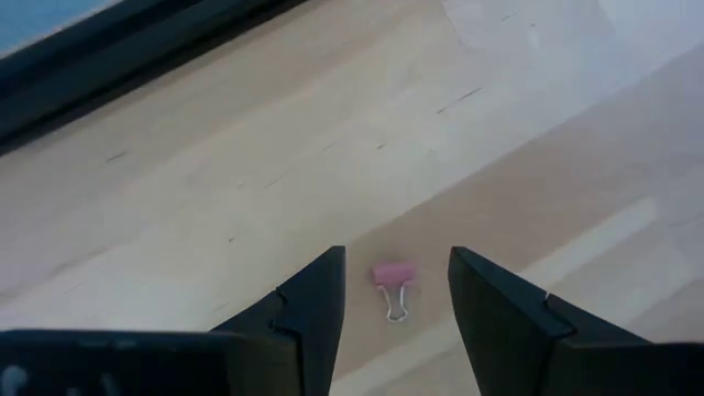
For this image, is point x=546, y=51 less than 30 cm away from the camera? Yes.
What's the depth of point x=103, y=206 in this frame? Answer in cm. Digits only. 14.1
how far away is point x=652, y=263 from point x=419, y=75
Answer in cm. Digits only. 13.8
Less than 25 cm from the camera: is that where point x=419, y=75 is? Yes.
